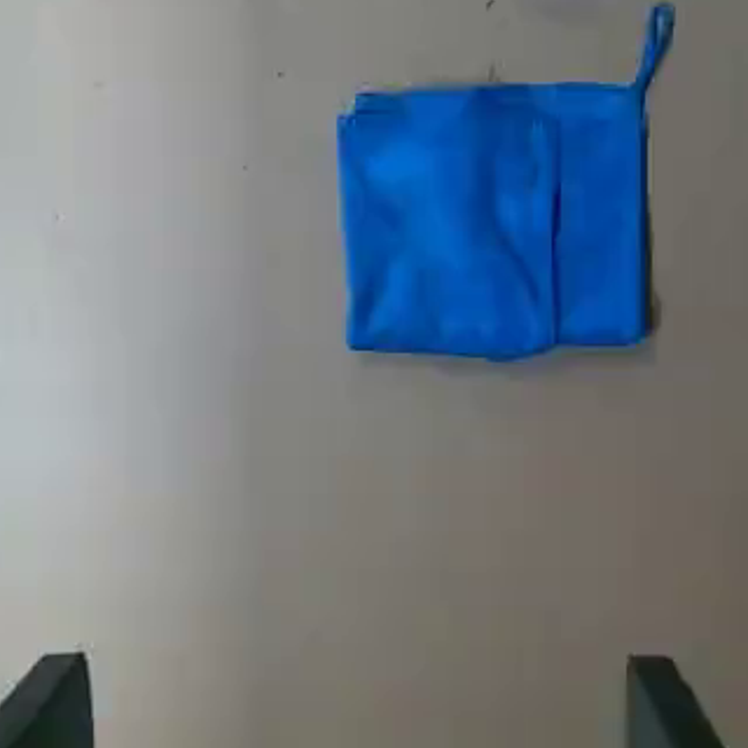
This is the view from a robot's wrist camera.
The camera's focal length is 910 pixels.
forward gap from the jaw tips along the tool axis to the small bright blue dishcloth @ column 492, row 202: 36.2 centimeters
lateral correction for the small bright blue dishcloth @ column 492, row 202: right
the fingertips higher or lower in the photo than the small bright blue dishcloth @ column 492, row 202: lower
